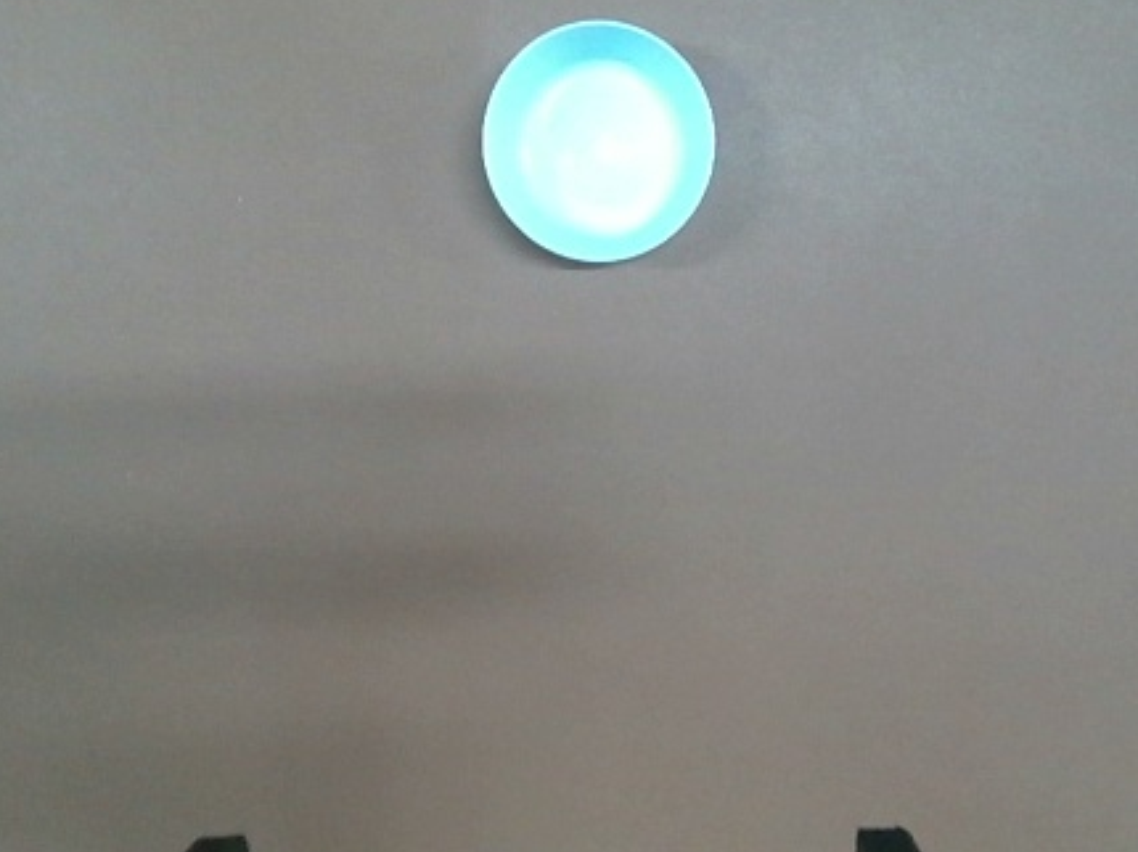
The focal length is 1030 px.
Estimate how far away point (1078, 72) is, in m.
0.554
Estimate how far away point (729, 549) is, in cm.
61.7
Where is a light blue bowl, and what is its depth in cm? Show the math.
Location: (596, 128)
Edges: (598, 22), (598, 260)
Apparent size = 260 - 22 = 238 px
Physical size: about 12.4 cm
Distance from the camera = focal length * physical size / apparent size = 1030 * 12.4 / 238 = 53.7 cm
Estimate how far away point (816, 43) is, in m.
0.553
